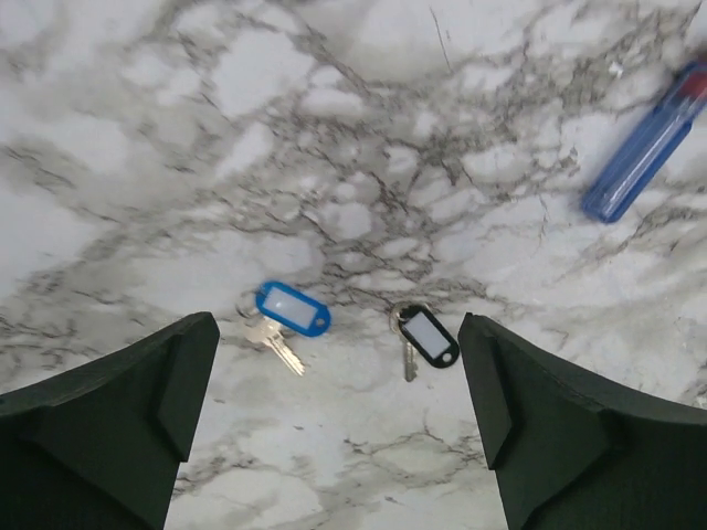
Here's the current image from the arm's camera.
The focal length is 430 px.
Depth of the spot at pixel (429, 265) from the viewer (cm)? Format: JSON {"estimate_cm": 26.4}
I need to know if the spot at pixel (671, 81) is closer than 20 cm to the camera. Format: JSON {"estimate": false}
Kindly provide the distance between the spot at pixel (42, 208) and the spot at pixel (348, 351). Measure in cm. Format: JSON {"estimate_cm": 20.1}
